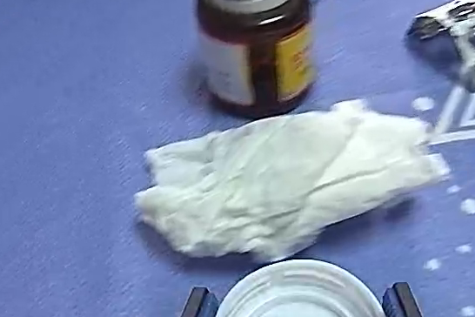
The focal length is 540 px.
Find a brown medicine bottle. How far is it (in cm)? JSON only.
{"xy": [254, 2], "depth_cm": 17.4}
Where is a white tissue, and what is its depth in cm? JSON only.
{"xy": [264, 186], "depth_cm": 15.3}
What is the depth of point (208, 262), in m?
0.17
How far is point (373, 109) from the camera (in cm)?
21.3
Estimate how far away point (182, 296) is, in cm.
16.2
